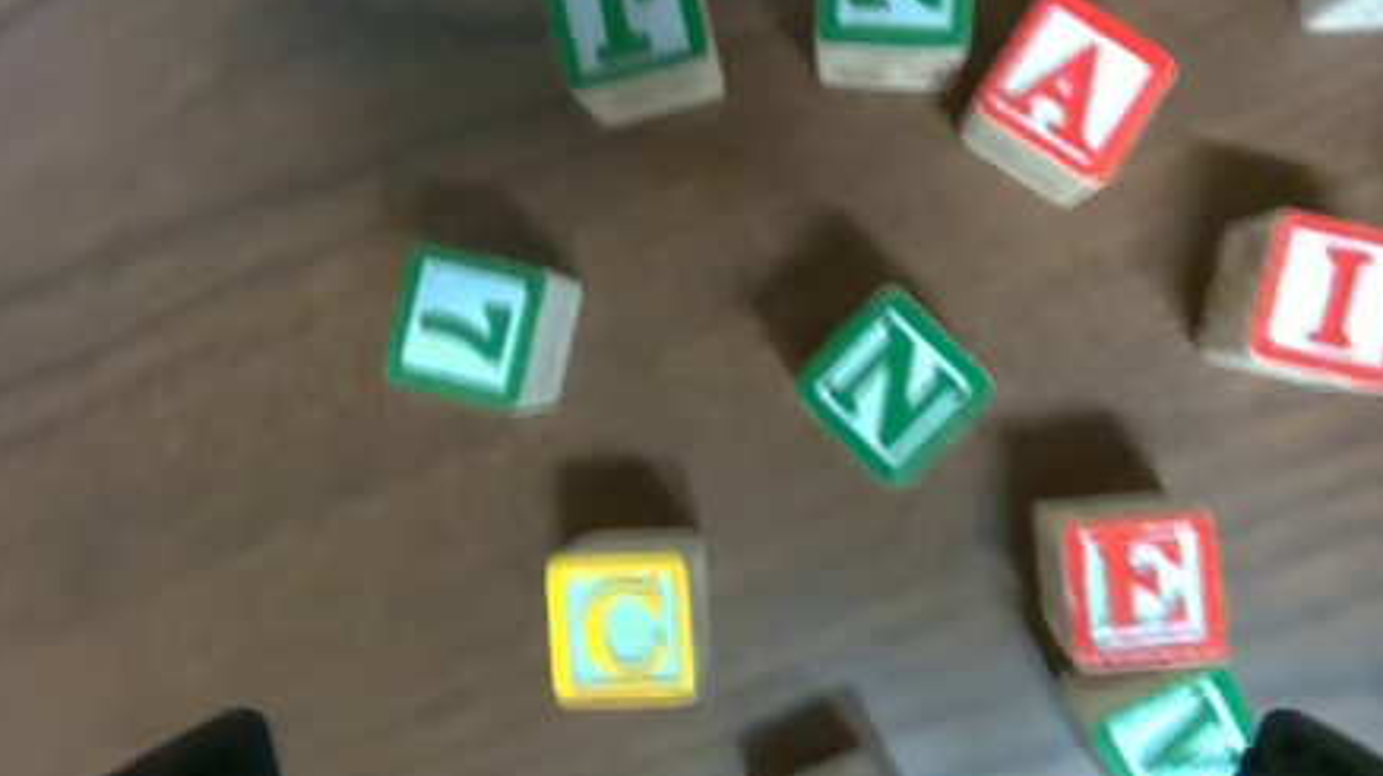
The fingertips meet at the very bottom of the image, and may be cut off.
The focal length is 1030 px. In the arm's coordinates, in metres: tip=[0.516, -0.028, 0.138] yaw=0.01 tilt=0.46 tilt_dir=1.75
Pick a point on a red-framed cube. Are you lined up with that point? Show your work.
Red-framed cube: at (1346, 267)
Spot straight below the gripper: (796, 549)
Offset right in the image ≈ 0.106 m
Offset up in the image ≈ 0.061 m
Image right, in the arm's axes = (cos(yaw), sin(yaw)) = (cos(0.01), sin(0.01)) = (1.000, 0.010)
Image up, in the arm's axes = (-sin(yaw), cos(yaw)) = (-0.010, 1.000)
Move = offset right × image right + offset up × image up = 0.106 × (1.000, 0.010) + 0.061 × (-0.010, 1.000) = (0.105, 0.062) m
Target = tip + move = (0.516, -0.028) + (0.105, 0.062) = (0.621, 0.034) m
Distance to move = √(0.105² + 0.062²) = 0.122 m
Lined up (within 0.02 m)? 0.122 ≥ 0.02, so no
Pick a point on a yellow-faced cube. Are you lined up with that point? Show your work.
Yellow-faced cube: at (628, 638)
Spot straight below the gripper: (796, 549)
Offset right in the image ≈ -0.034 m
Offset up in the image ≈ -0.015 m
Image right, in the arm's axes = (cos(yaw), sin(yaw)) = (cos(0.01), sin(0.01)) = (1.000, 0.010)
Image up, in the arm's axes = (-sin(yaw), cos(yaw)) = (-0.010, 1.000)
Move = offset right × image right + offset up × image up = -0.034 × (1.000, 0.010) + (-0.015) × (-0.010, 1.000) = (-0.034, -0.015) m
Target = tip + move = (0.516, -0.028) + (-0.034, -0.015) = (0.482, -0.043) m
Distance to move = √((-0.034)² + (-0.015)²) = 0.037 m
Lined up (within 0.02 m)? 0.037 ≥ 0.02, so no
